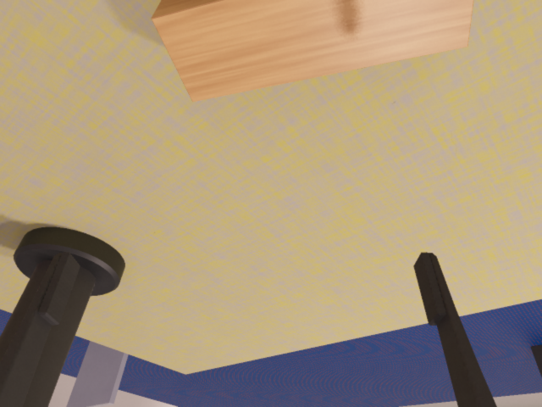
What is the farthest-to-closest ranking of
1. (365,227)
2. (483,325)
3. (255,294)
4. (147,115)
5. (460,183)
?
(483,325) → (255,294) → (365,227) → (460,183) → (147,115)

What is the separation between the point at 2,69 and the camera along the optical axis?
0.205 m

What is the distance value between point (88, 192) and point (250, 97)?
0.498 feet

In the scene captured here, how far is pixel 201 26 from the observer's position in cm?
14.8

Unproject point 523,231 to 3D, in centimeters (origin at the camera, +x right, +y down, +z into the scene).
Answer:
(18.9, 2.1, 28.5)

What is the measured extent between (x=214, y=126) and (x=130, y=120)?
1.97 inches

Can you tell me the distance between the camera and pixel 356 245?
12.32 inches

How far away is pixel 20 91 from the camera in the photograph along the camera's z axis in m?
0.215

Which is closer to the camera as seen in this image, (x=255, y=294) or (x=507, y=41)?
(x=507, y=41)

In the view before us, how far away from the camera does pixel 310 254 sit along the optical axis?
328 mm

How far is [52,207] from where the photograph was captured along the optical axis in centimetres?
29.8

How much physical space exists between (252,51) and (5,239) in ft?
1.013

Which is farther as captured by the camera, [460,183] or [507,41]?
[460,183]

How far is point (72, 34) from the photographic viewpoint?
18.8 cm

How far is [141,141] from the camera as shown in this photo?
0.784ft

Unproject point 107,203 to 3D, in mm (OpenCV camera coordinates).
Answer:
(-125, 0, 291)

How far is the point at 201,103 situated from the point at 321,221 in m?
0.129

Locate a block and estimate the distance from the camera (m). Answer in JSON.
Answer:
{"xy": [300, 38], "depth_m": 0.149}
